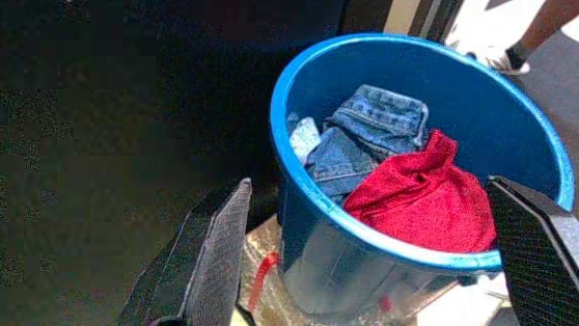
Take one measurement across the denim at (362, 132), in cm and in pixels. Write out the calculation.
True size ≈ 8.2 cm
Opposite edges: (343, 104), (381, 160)
Size in pixels = √((381 − 343)² + (160 − 104)²) = 68 px
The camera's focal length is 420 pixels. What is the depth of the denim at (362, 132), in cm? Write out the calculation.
Distance from the camera = focal length × true size / size in pixels = 420 × 8.2 / 68 = 50.6 cm
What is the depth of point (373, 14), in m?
0.54
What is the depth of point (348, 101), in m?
0.52
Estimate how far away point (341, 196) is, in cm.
50.4
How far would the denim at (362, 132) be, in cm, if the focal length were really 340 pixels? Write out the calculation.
Distance from the camera = focal length × true size / size in pixels = 340 × 8.2 / 68 = 41.0 cm
